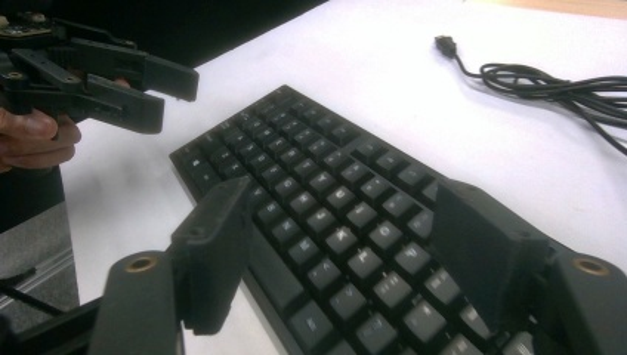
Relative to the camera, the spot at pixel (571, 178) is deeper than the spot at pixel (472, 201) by 11.2cm.
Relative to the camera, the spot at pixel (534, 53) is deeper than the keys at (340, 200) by 9.9cm.
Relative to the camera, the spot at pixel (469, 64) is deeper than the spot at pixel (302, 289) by 14.3cm.
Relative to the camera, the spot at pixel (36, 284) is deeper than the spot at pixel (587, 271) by 100.8cm.
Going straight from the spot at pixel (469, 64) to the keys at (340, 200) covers 21.2cm.
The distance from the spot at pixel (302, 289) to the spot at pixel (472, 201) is 10.4cm.
